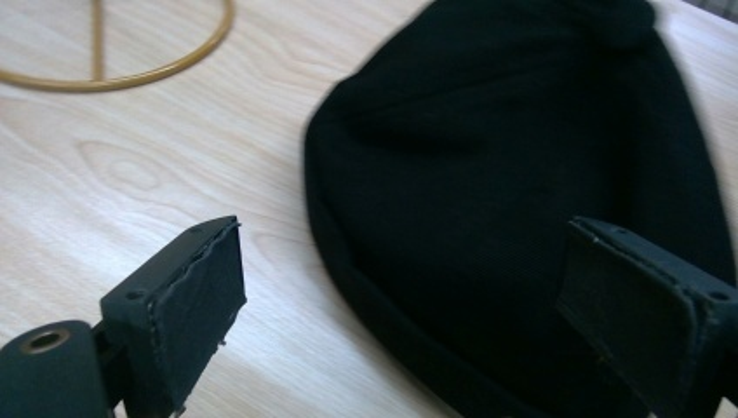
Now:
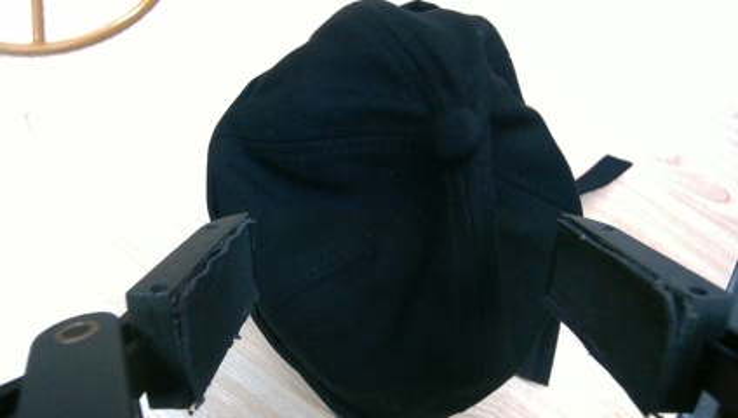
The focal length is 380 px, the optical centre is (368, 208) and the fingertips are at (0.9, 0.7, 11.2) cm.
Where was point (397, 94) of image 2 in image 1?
[536, 26]
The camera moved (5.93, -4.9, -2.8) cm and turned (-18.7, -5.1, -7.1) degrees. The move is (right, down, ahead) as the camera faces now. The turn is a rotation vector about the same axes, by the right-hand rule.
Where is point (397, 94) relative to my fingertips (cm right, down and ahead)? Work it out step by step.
Same point in image 1: (536, 26)
Lens distortion: small
Without the rotation = (536, 26) rotated by (18.7, 5.1, 7.1) degrees = (666, -145)
Disparity in x = 666 - 397 = 269 px
Pixels from centre = 666 - 368 = 298 px
Depth = (focal length * move right - pixels from centre * move ahead) / disparity = (380 * 5.93 - 298 * (-2.8)) / 269 = (2253.4 - (-834.4)) / 269 = 3087.8 / 269 = 11.5 cm
Right of the camera = (x - centre x) * depth / focal length = (397 - 368) * 11.5 / 380 = 0.9 cm
Down from the camera = (y - centre y) * depth / focal length = (94 - 208) * 11.5 / 380 = -3.5 cm
From the fingertips = (right, down, depth) - fingertips = (0.9, -3.5, 11.5) - (0.9, 0.7, 11.2) = (0.0, -4.2, 0.3) cm
Between the fingers? no
